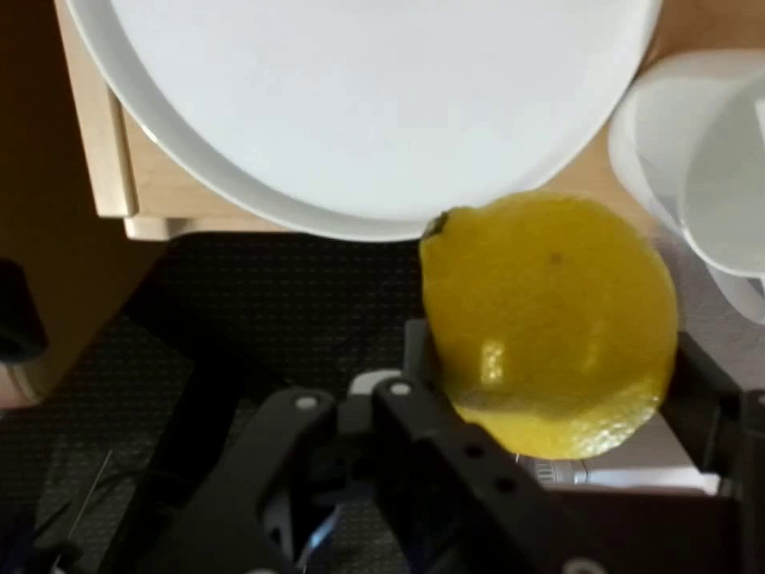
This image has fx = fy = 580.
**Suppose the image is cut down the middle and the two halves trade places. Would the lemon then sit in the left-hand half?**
yes

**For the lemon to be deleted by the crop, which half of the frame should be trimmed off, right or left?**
right

